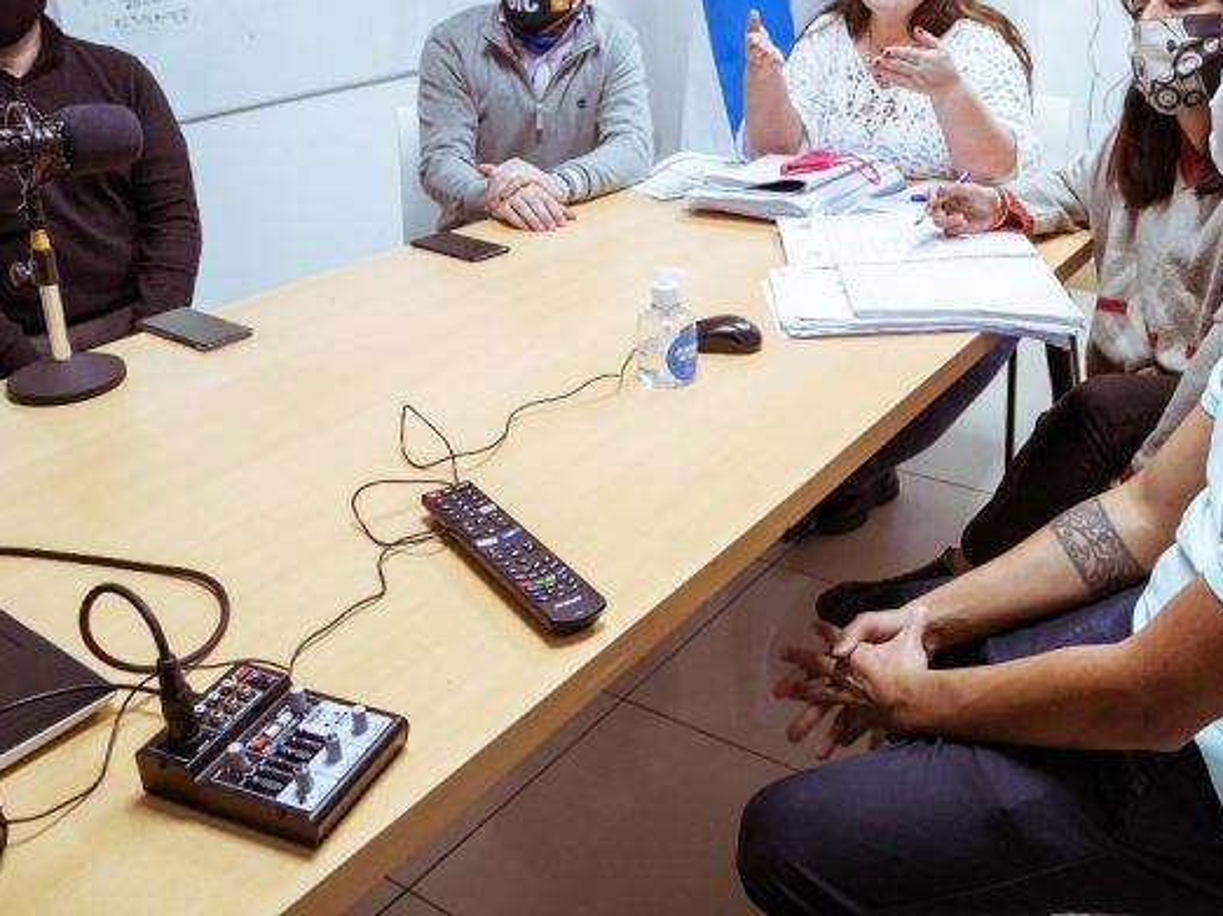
From this vantage point, how far off is the tv remote control at (514,558) in metres? Digits only.
1.30

From this vantage point, how far off is the spot at pixel (319,551) in metres? Digits only.
1.34

From this vantage point, how far off is the spot at pixel (1146,183) in metres? Digits only.
1.94

From this vantage point, how far off is the spot at pixel (486,711) in metres? Digits only.
1.15

From this vantage point, how far off is the spot at pixel (586,619) in metres? Digits only.
1.22

Measure how far the tv remote control at (514,558) and the spot at pixel (319,551) are from each other. Answer in metres. Digits only.
0.18

